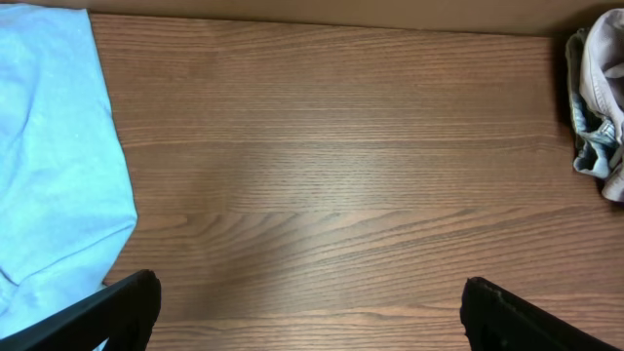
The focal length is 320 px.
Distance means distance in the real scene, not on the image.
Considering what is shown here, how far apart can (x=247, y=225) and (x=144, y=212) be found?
0.122 meters

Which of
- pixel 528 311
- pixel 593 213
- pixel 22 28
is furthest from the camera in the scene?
pixel 593 213

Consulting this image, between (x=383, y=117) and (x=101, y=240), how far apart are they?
0.376 meters

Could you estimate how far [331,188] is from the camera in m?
0.407

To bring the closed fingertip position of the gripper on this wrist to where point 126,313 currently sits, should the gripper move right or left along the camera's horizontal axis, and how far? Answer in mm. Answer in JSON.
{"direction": "left", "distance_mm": 46}

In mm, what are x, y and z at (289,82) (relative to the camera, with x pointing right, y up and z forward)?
(-32, 124, 417)

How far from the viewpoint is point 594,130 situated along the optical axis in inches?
16.79

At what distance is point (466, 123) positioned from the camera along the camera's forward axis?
44.2cm

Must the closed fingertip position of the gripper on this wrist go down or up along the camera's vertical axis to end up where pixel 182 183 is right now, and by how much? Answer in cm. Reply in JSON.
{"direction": "up", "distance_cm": 2.5}

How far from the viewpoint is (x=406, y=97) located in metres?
0.435

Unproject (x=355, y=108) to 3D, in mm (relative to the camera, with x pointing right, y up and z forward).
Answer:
(56, 91, 424)

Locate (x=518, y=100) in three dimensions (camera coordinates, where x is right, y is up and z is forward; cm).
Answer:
(29.7, 11.0, 45.7)

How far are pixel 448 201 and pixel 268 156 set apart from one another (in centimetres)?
24.7

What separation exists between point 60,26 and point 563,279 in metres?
0.731

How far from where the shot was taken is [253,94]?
0.409m

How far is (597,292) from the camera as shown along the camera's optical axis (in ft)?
1.429

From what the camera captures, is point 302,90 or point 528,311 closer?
point 528,311

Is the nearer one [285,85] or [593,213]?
[285,85]

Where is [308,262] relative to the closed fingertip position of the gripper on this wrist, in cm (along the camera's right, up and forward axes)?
(-0.5, -7.3, 29.6)

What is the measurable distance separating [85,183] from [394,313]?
40.4cm

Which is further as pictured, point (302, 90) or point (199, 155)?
point (302, 90)

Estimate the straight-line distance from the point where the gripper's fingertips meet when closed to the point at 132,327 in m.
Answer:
0.049

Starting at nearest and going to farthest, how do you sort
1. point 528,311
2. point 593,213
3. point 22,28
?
point 528,311 → point 22,28 → point 593,213

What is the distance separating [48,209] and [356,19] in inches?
17.34

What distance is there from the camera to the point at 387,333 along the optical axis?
1.290ft

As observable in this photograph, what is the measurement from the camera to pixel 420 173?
42.4cm

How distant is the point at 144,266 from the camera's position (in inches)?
14.47
